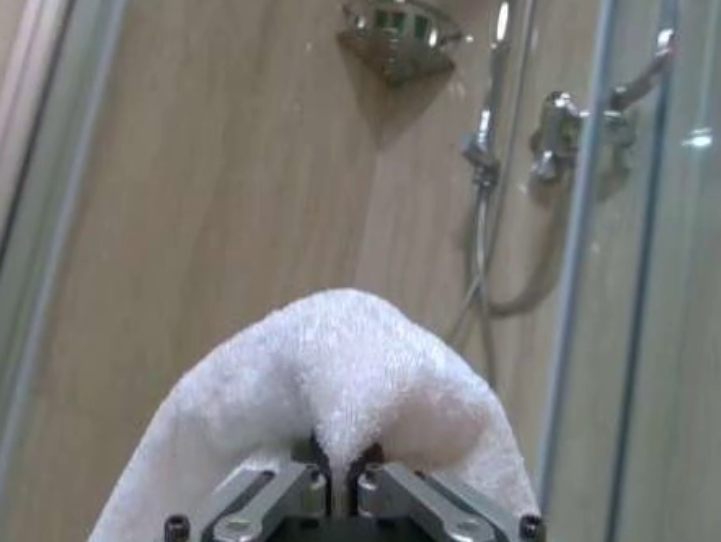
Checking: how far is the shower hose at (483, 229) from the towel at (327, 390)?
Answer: Straight line: 26.3 in.
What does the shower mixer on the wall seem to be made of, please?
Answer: Shiny chrome-like metal
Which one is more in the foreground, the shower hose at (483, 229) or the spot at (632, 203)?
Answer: The spot at (632, 203), I think.
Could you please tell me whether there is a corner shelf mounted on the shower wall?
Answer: Yes, there is a shiny corner shelf on the wall.
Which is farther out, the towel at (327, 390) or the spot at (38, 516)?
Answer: The spot at (38, 516) is farther.
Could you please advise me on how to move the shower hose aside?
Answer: Please guide it gently to one side without kinking it or pulling hard on its connections.
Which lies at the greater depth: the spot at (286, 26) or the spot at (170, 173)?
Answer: The more distant is the spot at (286, 26).
